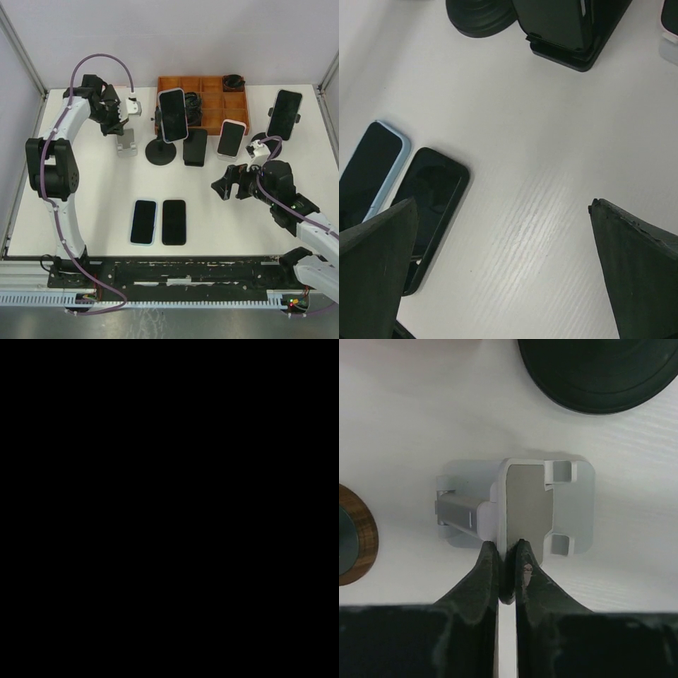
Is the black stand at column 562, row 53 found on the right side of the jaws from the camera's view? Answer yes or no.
Yes

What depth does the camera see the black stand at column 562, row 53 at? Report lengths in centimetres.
29.3 cm

